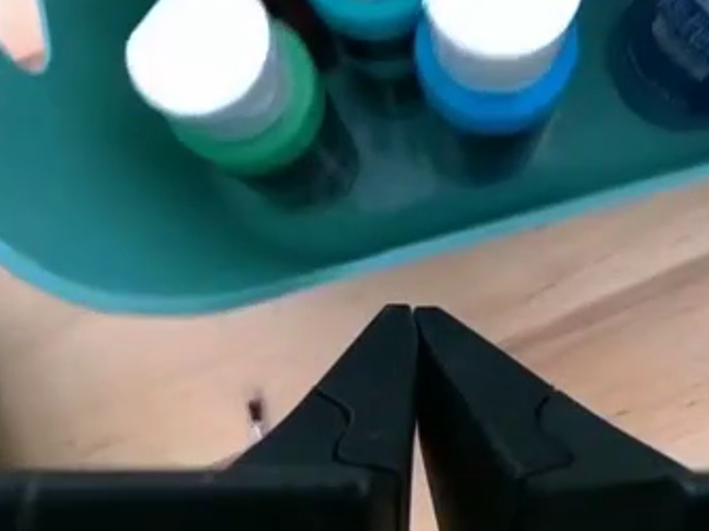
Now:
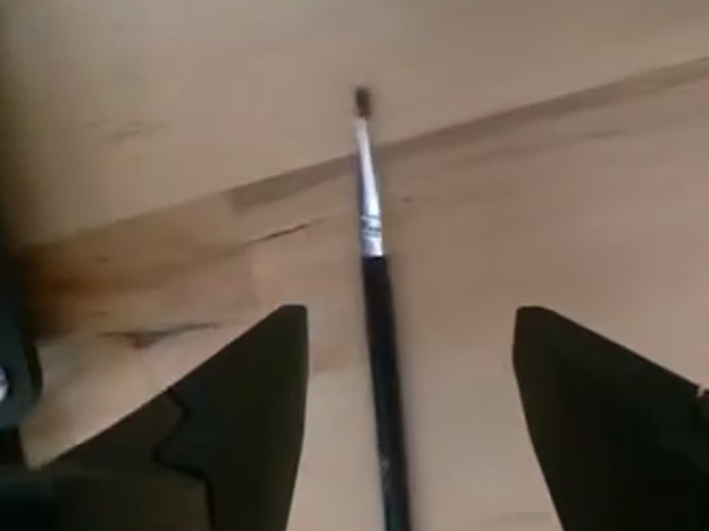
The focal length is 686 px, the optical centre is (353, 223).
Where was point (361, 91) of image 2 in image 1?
[253, 404]
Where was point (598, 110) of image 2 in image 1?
hidden
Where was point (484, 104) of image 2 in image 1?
hidden
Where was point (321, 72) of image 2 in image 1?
[226, 392]
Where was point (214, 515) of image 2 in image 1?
on the gripper
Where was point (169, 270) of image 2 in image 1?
out of view
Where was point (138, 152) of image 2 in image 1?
[101, 463]
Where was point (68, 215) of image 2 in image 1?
hidden
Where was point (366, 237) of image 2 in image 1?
hidden
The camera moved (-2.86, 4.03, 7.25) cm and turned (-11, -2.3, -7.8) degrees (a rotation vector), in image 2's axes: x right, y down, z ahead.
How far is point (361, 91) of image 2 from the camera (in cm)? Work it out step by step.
In image 1: (253, 404)
Lens distortion: small
Without the rotation = (253, 404) rotated by (11, 2.3, 7.8) degrees = (269, 255)
Disparity in y = 255 - 91 = 164 px
Pixels from centre = 255 - 223 = 32 px
Depth = (focal length * move down - pixels from centre * move ahead) / disparity = (686 * 4.03 - 32 * 7.25) / 164 = (2764.58 - 232) / 164 = 2532.58 / 164 = 15.4 cm
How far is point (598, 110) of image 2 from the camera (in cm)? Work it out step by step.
In image 1: hidden, so can't triangulate
Depth by eye ≈ 14.6 cm
